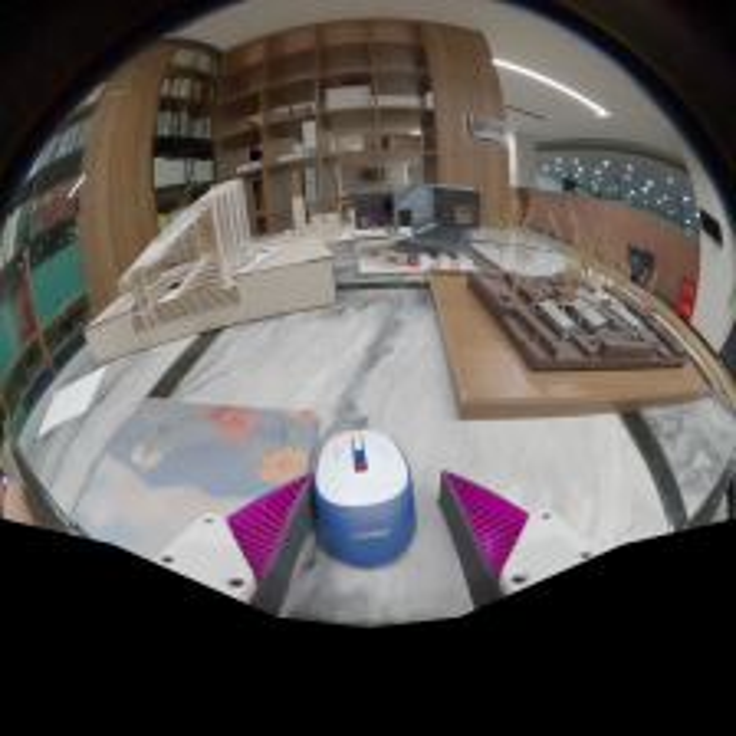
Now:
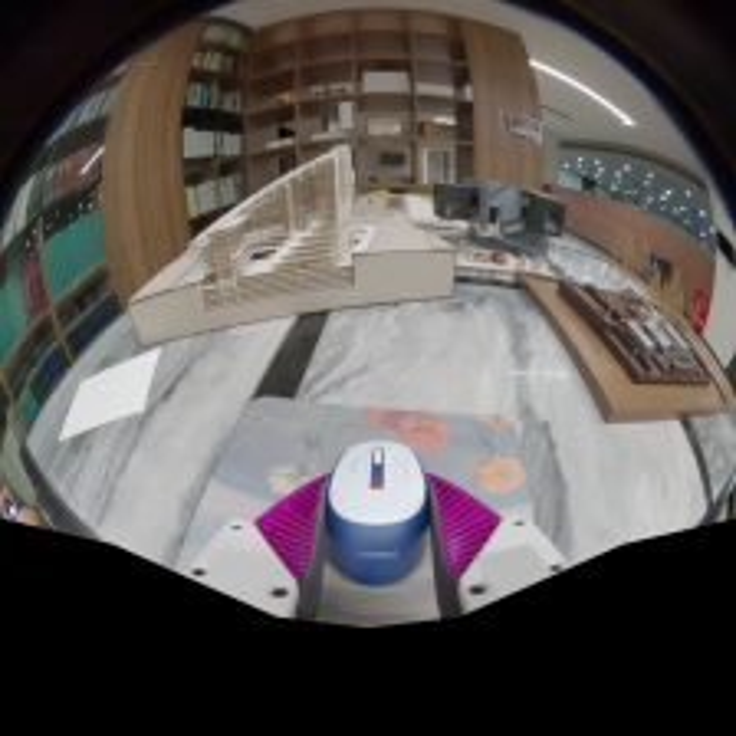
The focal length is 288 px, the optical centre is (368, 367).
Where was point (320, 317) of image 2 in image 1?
[215, 333]
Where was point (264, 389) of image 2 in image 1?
[154, 392]
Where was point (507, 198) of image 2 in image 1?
[418, 198]
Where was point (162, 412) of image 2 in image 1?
[95, 411]
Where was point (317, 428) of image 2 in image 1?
[169, 419]
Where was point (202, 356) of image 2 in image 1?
[128, 370]
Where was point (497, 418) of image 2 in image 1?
[307, 413]
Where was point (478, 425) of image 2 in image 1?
[285, 419]
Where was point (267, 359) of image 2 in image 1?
[164, 370]
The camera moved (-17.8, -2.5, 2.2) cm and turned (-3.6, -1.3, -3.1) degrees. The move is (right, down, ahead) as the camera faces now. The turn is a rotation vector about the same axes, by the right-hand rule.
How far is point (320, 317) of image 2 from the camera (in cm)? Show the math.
Match in image 1: (215, 333)
Lens distortion: too large to triangulate
Depth ≈ 42.2 cm
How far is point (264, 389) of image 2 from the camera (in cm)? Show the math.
Match in image 1: (154, 392)
Lens distortion: too large to triangulate
Depth ≈ 29.8 cm
